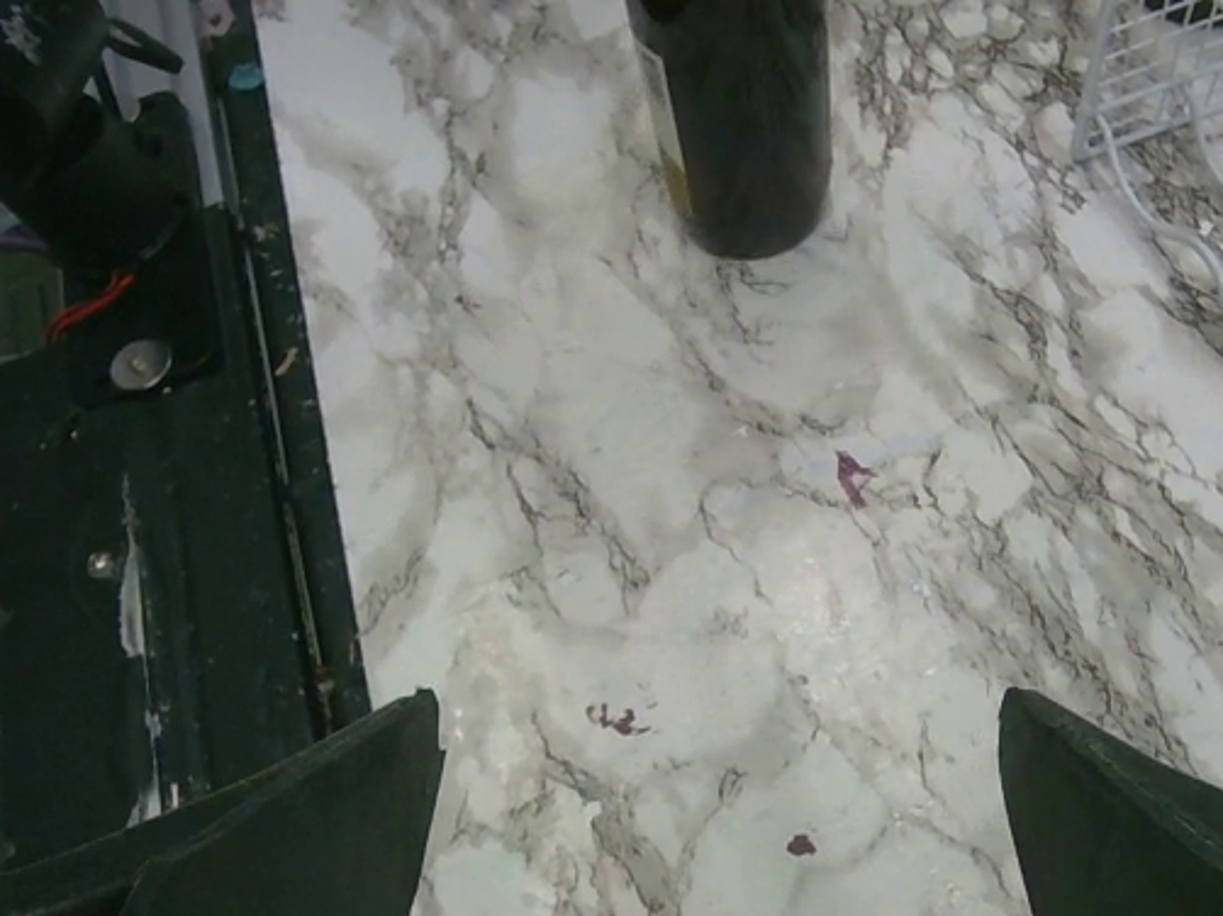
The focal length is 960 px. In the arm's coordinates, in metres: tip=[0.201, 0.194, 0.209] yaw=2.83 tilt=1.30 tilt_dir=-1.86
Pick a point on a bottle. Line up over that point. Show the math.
Bottle: pixel (732, 66)
Where the gripper would land: (786, 889)
Gap right in the picture: about -0.008 m
Gap up in the picture: about 0.276 m
Picture right, in the arm's axes = (cos(yaw), sin(yaw)) = (cos(2.83), sin(2.83)) = (-0.952, 0.307)
Picture up, in the arm's axes = (-sin(yaw), cos(yaw)) = (-0.307, -0.952)
Move = gap right * picture right + gap up * picture up = -0.008 * (-0.952, 0.307) + 0.276 * (-0.307, -0.952) = (-0.077, -0.265) m
Goal = tip + move = (0.201, 0.194) + (-0.077, -0.265) = (0.124, -0.071) m
Distance to move = sqrt((-0.077)^2 + (-0.265)^2) = 0.276 m
Lined up to begin with (within 0.02 m)? 0.276 >= 0.02, so no
